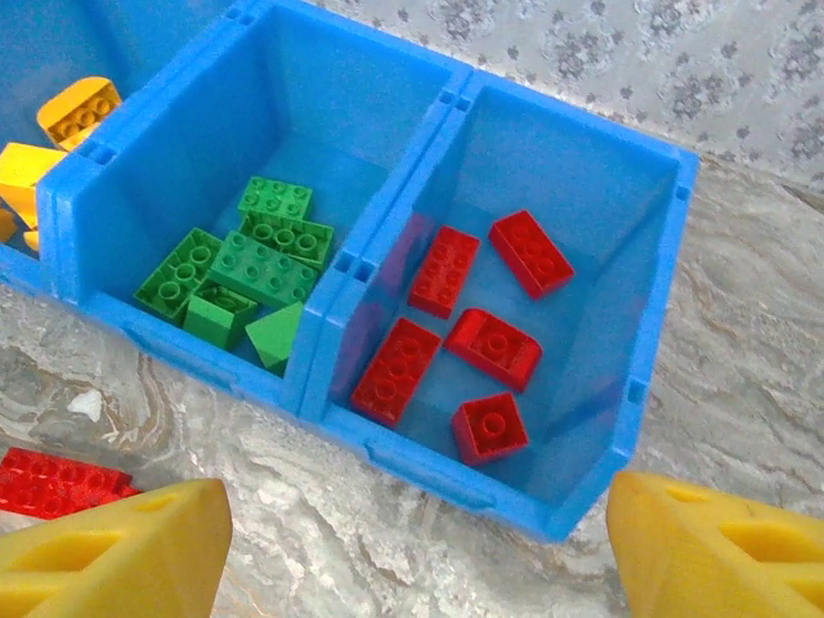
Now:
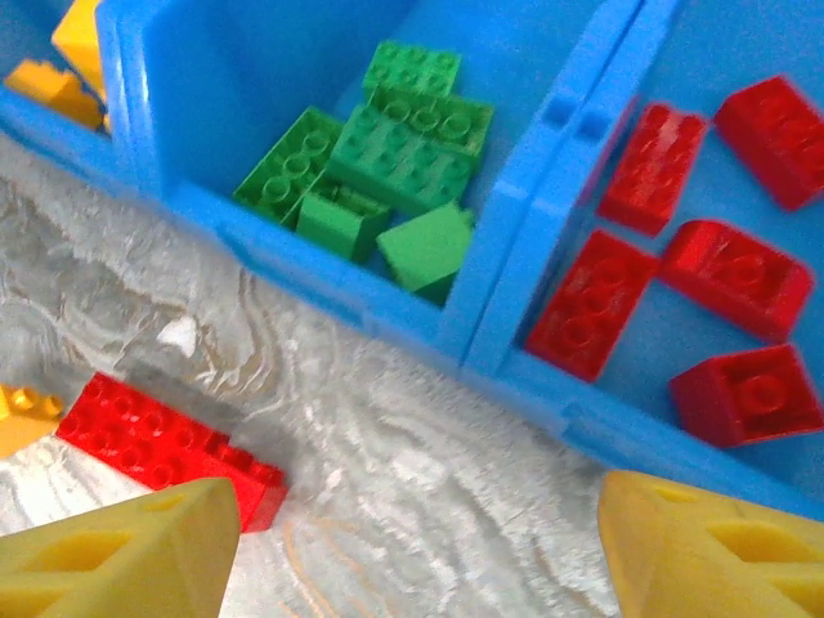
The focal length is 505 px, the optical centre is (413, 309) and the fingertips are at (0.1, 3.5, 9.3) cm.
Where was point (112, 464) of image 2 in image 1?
[35, 515]
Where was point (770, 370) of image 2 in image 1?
[497, 409]
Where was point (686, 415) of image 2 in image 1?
[457, 440]
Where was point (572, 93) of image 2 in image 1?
[354, 247]
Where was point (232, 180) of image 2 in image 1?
[134, 283]
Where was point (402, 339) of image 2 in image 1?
[260, 401]
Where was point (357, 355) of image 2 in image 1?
[232, 413]
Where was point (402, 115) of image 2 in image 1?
[267, 234]
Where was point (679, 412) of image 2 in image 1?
[456, 440]
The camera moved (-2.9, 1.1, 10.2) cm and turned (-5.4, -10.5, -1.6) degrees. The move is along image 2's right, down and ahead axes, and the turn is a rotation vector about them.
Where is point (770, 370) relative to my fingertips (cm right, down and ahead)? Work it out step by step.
Same point in image 1: (497, 409)
Lens distortion: small
With the camera's turn undone = (497, 409) rotated by (5.4, 10.5, 1.6) degrees = (592, 367)
Shift in x = 592 − 770 = -178 px
Pixels from centre = 592 − 413 = 179 px
Depth = (focal length × move right − pixels from centre × move ahead) ÷ shift = (505 × (-2.9) − 179 × 10.2) ÷ (-178) = (-1464.5 − 1825.8) ÷ (-178) = -3290.3 ÷ (-178) = 18.5 cm
Right of the camera ≈ 13.3 cm
Down from the camera ≈ 2.3 cm
Offset = (right, down, depth) − fingertips = (13.3, 2.3, 18.5) − (0.1, 3.5, 9.3) = (13.2, -1.2, 9.2) cm
Between the fingers? no
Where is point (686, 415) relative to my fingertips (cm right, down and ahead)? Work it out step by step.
Same point in image 1: (457, 440)
Lens distortion: small
With the camera's turn undone = (457, 440) rotated by (5.4, 10.5, 1.6) degrees = (548, 396)
Shift in x = 548 − 686 = -138 px
Pixels from centre = 548 − 413 = 135 px
Depth = (focal length × move right − pixels from centre × move ahead) ÷ shift = (505 × (-2.9) − 135 × 10.2) ÷ (-138) = (-1464.5 − 1377) ÷ (-138) = -2841.5 ÷ (-138) = 20.6 cm
Right of the camera ≈ 11.3 cm
Down from the camera ≈ 4.4 cm
Offset = (right, down, depth) − fingertips = (11.3, 4.4, 20.6) − (0.1, 3.5, 9.3) = (11.2, 0.9, 11.3) cm
Between the fingers? no
